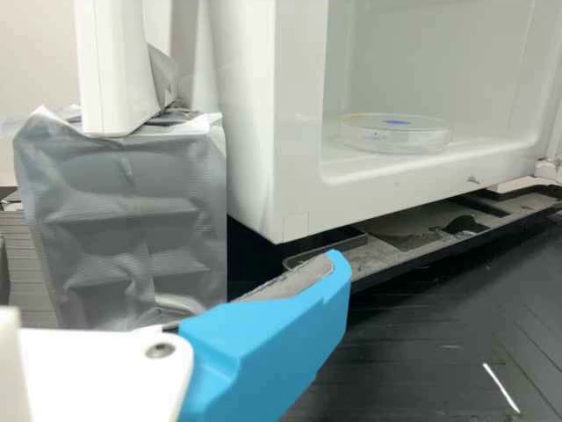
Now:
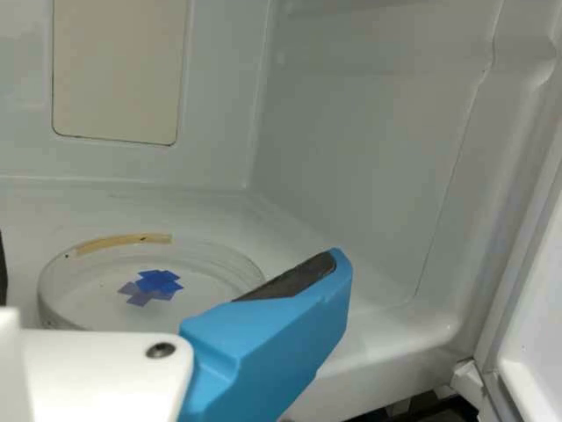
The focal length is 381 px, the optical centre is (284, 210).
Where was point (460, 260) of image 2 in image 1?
[537, 96]
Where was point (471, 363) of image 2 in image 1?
[545, 160]
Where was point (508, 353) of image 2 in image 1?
out of view
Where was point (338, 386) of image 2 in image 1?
[491, 159]
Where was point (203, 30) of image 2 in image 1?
out of view
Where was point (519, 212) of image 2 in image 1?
out of view
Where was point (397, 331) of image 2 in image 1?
[508, 140]
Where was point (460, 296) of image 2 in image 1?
[538, 117]
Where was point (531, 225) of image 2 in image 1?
out of view
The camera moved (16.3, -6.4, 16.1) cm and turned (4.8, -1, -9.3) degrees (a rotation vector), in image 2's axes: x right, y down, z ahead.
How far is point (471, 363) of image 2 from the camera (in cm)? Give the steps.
In image 1: (545, 160)
Lens distortion: small
Corrected for the turn = (545, 160) rotated by (-4.8, 1, 9.3) degrees = (556, 235)
Parallax in y = 235 − 363 = -128 px
Pixels from centre = 235 − 210 = 25 px
Depth = (focal length × move down − pixels from centre × move ahead) ÷ parallax = (381 × (-6.4) − 25 × 16.1) ÷ (-128) = (-2438.4 − 402.5) ÷ (-128) = -2840.9 ÷ (-128) = 22.2 cm
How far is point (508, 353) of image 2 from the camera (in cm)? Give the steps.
In image 1: out of view, so can't triangulate
Depth ≈ 17.7 cm
